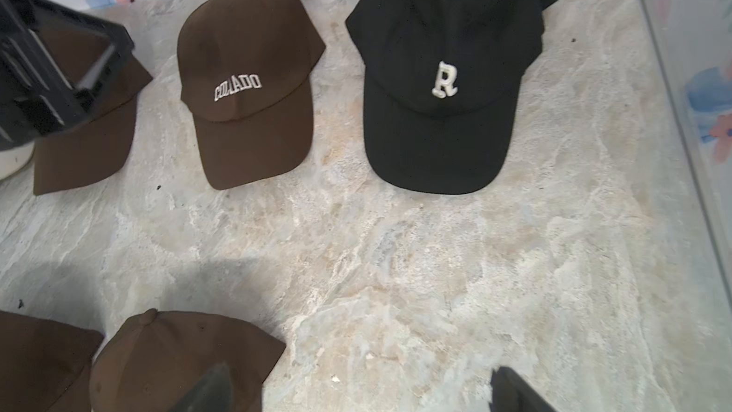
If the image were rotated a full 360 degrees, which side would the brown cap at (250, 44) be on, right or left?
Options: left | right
left

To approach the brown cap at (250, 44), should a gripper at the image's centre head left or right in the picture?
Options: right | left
left

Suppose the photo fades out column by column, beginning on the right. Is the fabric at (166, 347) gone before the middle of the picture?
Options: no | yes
no

